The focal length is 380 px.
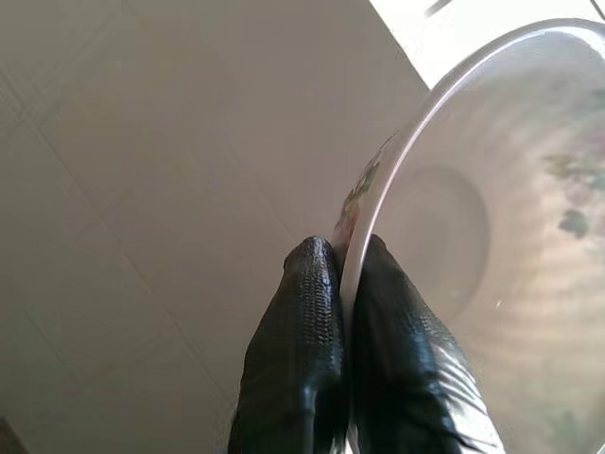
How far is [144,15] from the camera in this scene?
0.511 metres

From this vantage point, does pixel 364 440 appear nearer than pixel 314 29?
Yes

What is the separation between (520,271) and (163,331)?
22.17 inches

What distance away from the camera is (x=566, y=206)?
147 millimetres

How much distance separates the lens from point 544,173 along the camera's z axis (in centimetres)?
14.6

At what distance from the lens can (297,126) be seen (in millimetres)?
478

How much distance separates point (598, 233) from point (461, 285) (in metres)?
0.053

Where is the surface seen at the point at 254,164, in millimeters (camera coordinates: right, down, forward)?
(-61, -77, 505)

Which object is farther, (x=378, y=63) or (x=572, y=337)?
(x=378, y=63)

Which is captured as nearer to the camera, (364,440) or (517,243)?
(364,440)

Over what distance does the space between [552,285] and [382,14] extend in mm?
379

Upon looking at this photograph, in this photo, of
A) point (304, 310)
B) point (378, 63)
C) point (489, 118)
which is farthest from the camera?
point (378, 63)

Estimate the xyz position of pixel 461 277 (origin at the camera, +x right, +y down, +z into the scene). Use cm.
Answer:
(6.6, 2.2, 15.5)

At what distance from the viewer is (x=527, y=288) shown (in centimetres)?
15.4

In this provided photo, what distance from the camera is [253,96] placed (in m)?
0.487

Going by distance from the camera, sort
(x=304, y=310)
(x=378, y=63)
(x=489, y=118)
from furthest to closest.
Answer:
(x=378, y=63) → (x=489, y=118) → (x=304, y=310)

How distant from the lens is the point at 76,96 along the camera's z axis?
0.562m

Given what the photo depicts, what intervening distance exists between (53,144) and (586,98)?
670 millimetres

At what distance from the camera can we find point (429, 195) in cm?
14.6

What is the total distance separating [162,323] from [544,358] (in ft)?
1.829

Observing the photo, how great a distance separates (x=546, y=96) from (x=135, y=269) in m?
0.586

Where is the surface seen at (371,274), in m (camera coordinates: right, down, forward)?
(0.013, 0.010, 0.071)

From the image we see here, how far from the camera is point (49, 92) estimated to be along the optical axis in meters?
0.573
